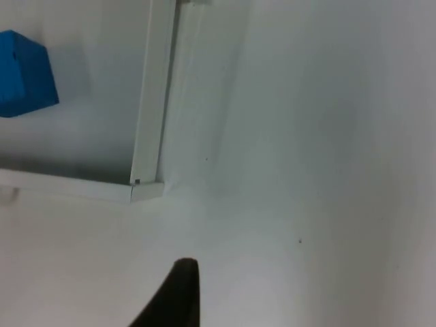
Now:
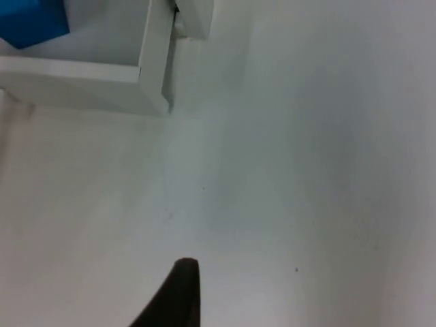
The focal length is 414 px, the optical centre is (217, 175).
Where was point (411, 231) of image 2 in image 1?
[417, 203]
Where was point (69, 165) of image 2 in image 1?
[70, 136]
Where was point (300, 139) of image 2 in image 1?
[305, 109]
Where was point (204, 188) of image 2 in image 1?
[206, 159]
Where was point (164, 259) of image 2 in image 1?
[166, 231]
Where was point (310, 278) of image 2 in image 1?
[313, 249]
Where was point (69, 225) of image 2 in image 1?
[71, 195]
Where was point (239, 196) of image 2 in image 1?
[242, 167]
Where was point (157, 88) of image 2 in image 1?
[159, 55]
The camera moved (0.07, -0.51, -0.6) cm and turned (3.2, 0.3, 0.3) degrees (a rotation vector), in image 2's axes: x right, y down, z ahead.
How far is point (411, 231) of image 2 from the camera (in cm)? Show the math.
Match in image 1: (417, 203)
Lens distortion: small
Corrected for the turn = (417, 203) rotated by (-3.2, -0.3, -0.3) degrees = (416, 225)
Parallax in y = 225 - 231 = -6 px, too small to triangulate
Depth ~ 32.2 cm
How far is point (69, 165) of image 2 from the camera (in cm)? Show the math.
Match in image 1: (70, 136)
Lens distortion: small
Corrected for the turn = (70, 136) rotated by (-3.2, -0.3, -0.3) degrees = (68, 160)
Parallax in y = 160 - 165 = -5 px, too small to triangulate
Depth ~ 36.9 cm
